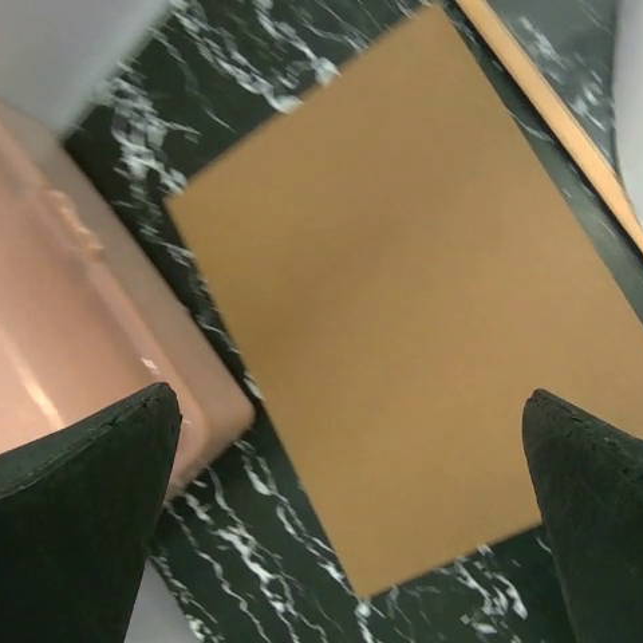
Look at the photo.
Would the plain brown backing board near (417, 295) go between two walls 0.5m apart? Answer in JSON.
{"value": true}
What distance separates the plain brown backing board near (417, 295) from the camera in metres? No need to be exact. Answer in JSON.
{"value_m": 0.47}
